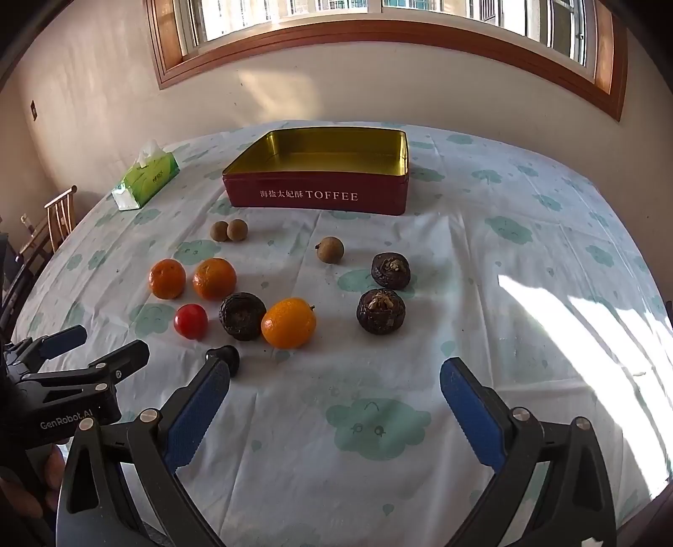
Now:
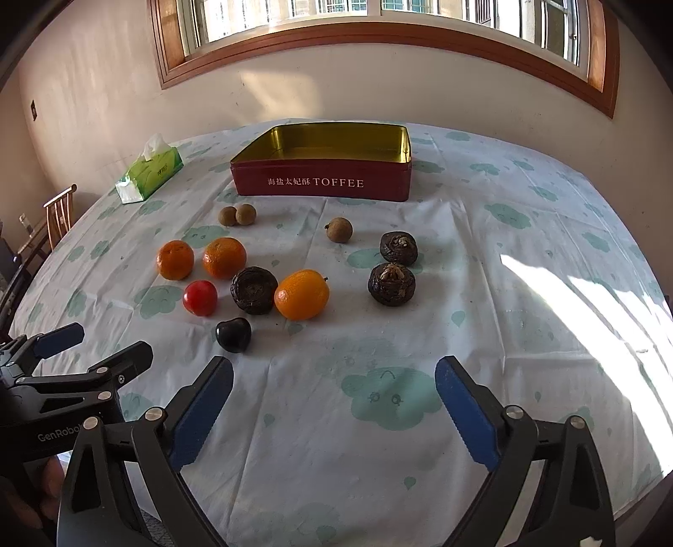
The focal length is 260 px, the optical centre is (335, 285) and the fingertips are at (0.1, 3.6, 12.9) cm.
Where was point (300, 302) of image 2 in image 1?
[287, 332]
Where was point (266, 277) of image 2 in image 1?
[253, 303]
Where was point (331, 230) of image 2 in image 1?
[322, 251]
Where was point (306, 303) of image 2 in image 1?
[293, 333]
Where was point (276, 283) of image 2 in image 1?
[264, 310]
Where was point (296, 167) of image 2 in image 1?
[288, 180]
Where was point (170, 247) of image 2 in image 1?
[161, 267]
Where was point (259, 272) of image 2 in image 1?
[247, 299]
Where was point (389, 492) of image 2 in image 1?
[368, 517]
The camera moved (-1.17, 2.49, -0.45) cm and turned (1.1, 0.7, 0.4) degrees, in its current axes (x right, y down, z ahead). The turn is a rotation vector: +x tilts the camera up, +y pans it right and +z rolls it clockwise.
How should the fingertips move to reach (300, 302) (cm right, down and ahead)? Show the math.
In image 1: (287, 332)
Lens distortion: small
With the camera's turn undone = (287, 332) rotated by (-1.1, -0.7, -0.4) degrees = (284, 338)
Parallax in y = 338 - 302 = 36 px
Pixels from centre = 338 - 285 = 53 px
Depth = (focal length * move down - pixels from centre * move ahead) / parallax = (260 * 2.49 - 53 * (-0.45)) / 36 = (647.4 - (-23.85)) / 36 = 671.25 / 36 = 18.6 cm
Right of the camera = (x - centre x) * depth / focal length = (300 - 335) * 18.6 / 260 = -2.5 cm
Down from the camera = (y - centre y) * depth / focal length = (302 - 285) * 18.6 / 260 = 1.2 cm
From the fingertips = (right, down, depth) - fingertips = (-2.5, 1.2, 18.6) - (0.1, 3.6, 12.9) = (-2.6, -2.4, 5.7) cm
Between the fingers? no
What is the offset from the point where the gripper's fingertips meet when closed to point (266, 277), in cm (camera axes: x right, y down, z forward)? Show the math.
In image 1: (253, 303)
Lens distortion: small
With the camera's turn undone = (253, 303) rotated by (-1.1, -0.7, -0.4) degrees = (250, 309)
Parallax in y = 309 - 277 = 32 px
Pixels from centre = 309 - 285 = 24 px
Depth = (focal length * move down - pixels from centre * move ahead) / parallax = (260 * 2.49 - 24 * (-0.45)) / 32 = (647.4 - (-10.8)) / 32 = 658.2 / 32 = 20.6 cm
Right of the camera = (x - centre x) * depth / focal length = (266 - 335) * 20.6 / 260 = -5.5 cm
Down from the camera = (y - centre y) * depth / focal length = (277 - 285) * 20.6 / 260 = -0.6 cm
From the fingertips = (right, down, depth) - fingertips = (-5.5, -0.6, 20.6) - (0.1, 3.6, 12.9) = (-5.6, -4.2, 7.7) cm
Between the fingers? no
